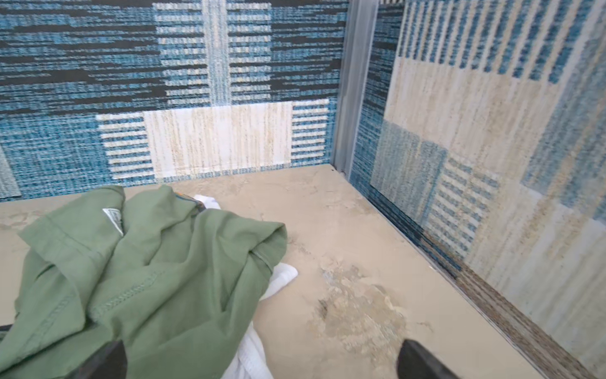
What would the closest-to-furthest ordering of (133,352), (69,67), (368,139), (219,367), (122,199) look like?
1. (133,352)
2. (219,367)
3. (122,199)
4. (69,67)
5. (368,139)

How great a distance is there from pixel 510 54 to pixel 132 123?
48.4cm

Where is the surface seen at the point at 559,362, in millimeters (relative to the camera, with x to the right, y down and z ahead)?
(229, 148, 290)

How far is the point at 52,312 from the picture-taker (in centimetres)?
13.0

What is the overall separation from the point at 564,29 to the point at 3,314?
537 mm

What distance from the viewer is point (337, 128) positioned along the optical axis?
1.823ft

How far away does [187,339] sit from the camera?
0.152 meters

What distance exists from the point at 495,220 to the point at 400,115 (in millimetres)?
182

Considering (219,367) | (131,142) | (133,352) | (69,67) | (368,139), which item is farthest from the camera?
(368,139)

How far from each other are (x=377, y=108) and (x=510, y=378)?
361mm

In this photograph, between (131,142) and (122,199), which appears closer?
(122,199)

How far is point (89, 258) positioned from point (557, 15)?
0.393m

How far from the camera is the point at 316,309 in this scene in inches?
10.66

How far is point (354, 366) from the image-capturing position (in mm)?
231

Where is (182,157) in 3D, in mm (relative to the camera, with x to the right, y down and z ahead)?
(-215, -53, 478)

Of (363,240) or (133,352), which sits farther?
(363,240)

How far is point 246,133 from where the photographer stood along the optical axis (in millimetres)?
505

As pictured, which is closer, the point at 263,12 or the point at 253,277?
the point at 253,277

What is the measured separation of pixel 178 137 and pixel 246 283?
0.343 metres

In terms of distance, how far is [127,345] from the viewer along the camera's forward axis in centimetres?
13.7

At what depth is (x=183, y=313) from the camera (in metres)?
0.169

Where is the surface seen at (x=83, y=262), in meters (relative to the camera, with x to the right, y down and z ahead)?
(-0.137, 0.043, 0.156)

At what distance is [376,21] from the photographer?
18.39 inches
